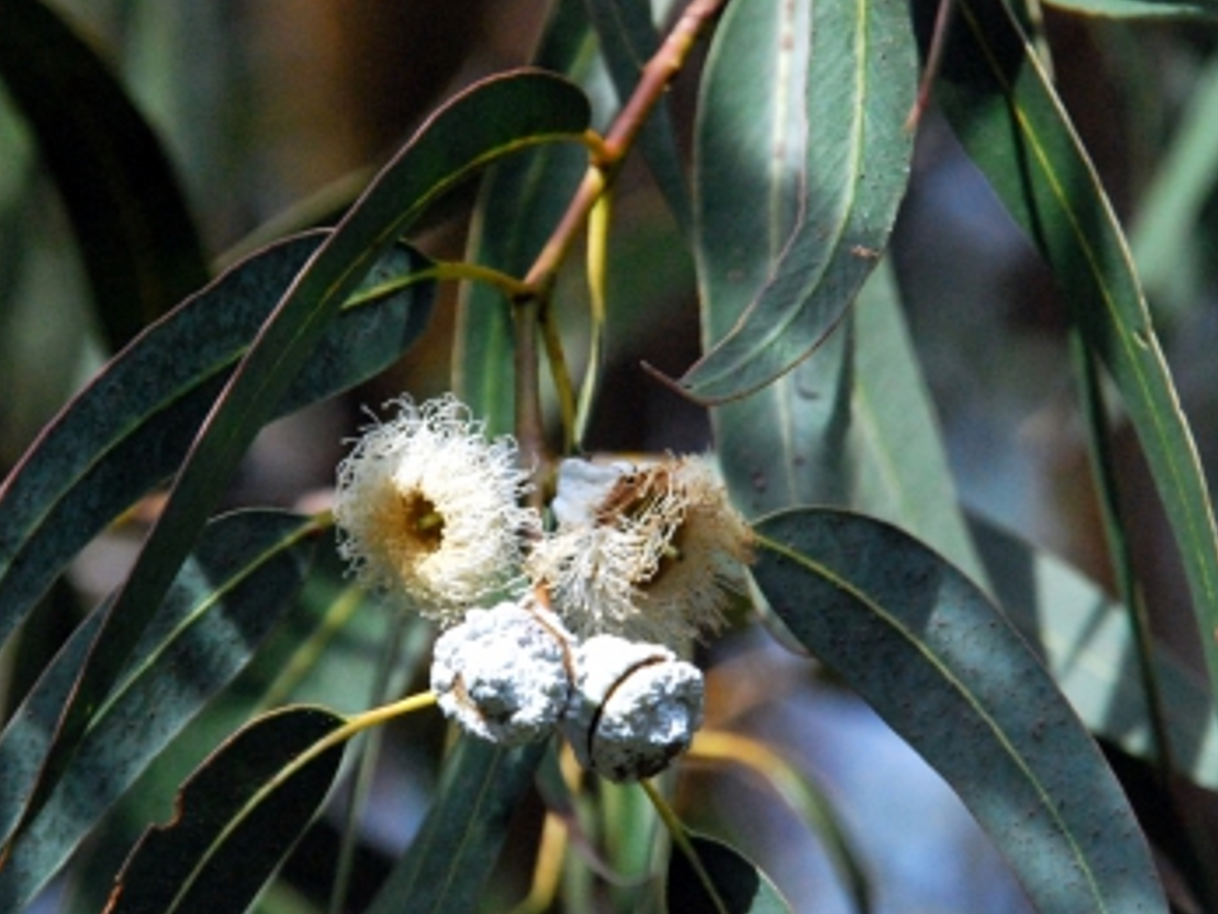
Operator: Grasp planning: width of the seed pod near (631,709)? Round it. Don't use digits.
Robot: two centimetres
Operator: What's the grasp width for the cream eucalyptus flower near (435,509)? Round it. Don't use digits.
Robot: three centimetres
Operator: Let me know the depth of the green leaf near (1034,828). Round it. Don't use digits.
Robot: fifty-one centimetres
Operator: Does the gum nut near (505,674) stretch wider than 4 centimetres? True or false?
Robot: false
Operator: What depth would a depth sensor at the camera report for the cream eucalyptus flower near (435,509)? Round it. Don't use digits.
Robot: fifty-three centimetres
